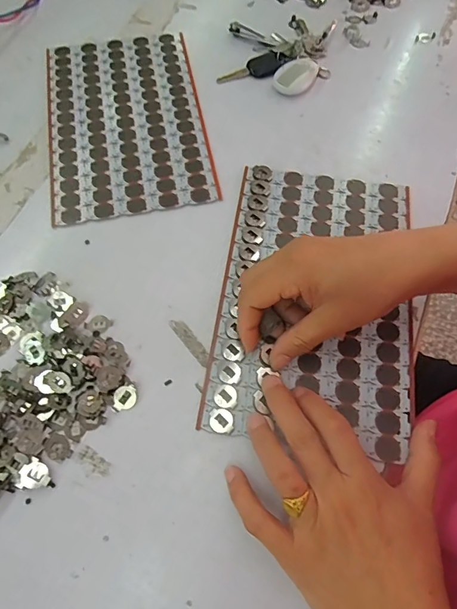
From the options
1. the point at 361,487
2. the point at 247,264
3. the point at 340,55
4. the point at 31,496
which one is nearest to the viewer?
the point at 361,487

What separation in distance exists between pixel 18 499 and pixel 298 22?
56.7 cm

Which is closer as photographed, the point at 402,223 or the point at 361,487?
the point at 361,487

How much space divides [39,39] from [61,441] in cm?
45.7

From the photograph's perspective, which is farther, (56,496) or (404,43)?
(404,43)

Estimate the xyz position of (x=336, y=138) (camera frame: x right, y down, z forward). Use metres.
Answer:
(0.111, -0.171, 0.425)

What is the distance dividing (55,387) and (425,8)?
1.984 ft

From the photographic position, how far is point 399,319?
335 mm

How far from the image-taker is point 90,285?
0.349 meters

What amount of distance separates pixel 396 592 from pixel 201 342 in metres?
0.201

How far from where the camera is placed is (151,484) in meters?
0.287

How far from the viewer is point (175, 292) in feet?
1.136

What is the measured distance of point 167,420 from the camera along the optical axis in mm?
305

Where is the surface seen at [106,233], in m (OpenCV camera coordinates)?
(-0.110, -0.064, 0.371)

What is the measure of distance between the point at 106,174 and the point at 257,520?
327 mm

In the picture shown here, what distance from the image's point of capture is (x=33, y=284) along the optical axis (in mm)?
349

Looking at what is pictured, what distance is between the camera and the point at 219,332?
0.332 metres

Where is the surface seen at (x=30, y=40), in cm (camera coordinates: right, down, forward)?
(-22.9, -30.5, 47.5)

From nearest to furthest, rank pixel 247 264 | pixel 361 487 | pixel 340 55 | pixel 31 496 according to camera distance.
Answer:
pixel 361 487 < pixel 31 496 < pixel 247 264 < pixel 340 55

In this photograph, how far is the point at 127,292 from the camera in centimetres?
34.6

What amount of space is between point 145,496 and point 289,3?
22.61 inches

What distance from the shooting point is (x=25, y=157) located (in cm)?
41.1

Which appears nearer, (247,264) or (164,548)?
(164,548)
